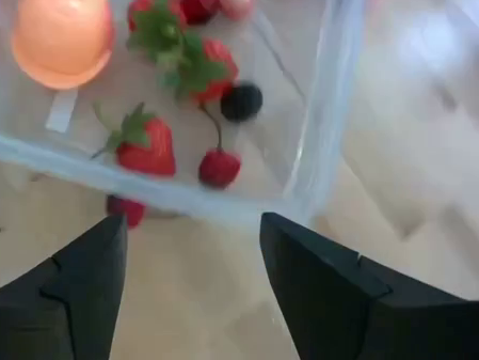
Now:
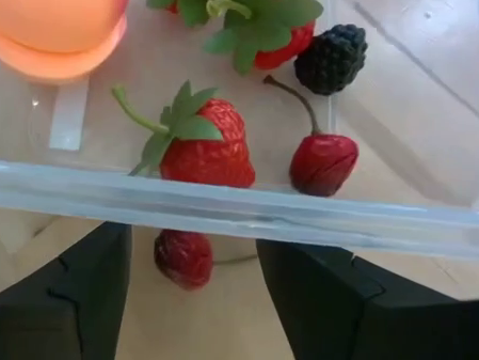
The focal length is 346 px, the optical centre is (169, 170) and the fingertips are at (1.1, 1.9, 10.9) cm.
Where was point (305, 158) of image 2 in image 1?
[207, 164]
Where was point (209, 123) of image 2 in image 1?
[147, 136]
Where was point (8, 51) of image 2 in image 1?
[31, 67]
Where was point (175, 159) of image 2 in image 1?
[124, 152]
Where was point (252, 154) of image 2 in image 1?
[176, 153]
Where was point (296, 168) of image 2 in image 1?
[201, 168]
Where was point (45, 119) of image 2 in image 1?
[46, 108]
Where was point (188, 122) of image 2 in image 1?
[134, 132]
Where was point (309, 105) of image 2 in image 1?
[220, 129]
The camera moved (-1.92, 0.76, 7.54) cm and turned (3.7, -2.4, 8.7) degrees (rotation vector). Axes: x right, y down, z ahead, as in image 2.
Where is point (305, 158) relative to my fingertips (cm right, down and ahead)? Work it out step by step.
In image 1: (207, 164)
Lens distortion: small
With the camera's turn undone = (207, 164) rotated by (-3.7, 2.4, -8.7) degrees = (222, 179)
Disparity in x = 222 - 305 = -83 px
Pixels from centre = 222 - 169 = 53 px
Depth = (focal length · move right - pixels from centre · move ahead) / disparity = (346 · (-1.92) - 53 · 7.54) / (-83) = (-664.32 - 399.62) / (-83) = -1063.94 / (-83) = 12.8 cm
Right of the camera = (x - centre x) · depth / focal length = (305 - 169) · 12.8 / 346 = 5.0 cm
Down from the camera = (y - centre y) · depth / focal length = (158 - 170) · 12.8 / 346 = -0.4 cm
Offset = (right, down, depth) - fingertips = (5.0, -0.4, 12.8) - (1.1, 1.9, 10.9) = (3.9, -2.3, 1.9) cm
Between the fingers? no
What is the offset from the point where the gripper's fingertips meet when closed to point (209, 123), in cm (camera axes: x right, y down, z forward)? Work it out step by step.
In image 1: (147, 136)
Lens distortion: small
With the camera's turn undone = (147, 136) rotated by (-3.7, 2.4, -8.7) degrees = (158, 161)
Disparity in x = 158 - 209 = -51 px
Pixels from centre = 158 - 169 = -11 px
Depth = (focal length · move right - pixels from centre · move ahead) / disparity = (346 · (-1.92) - (-11) · 7.54) / (-51) = (-664.32 - (-82.94)) / (-51) = -581.38 / (-51) = 11.4 cm
Right of the camera = (x - centre x) · depth / focal length = (209 - 169) · 11.4 / 346 = 1.3 cm
Down from the camera = (y - centre y) · depth / focal length = (123 - 170) · 11.4 / 346 = -1.5 cm
Offset = (right, down, depth) - fingertips = (1.3, -1.5, 11.4) - (1.1, 1.9, 10.9) = (0.2, -3.4, 0.5) cm
Between the fingers? no
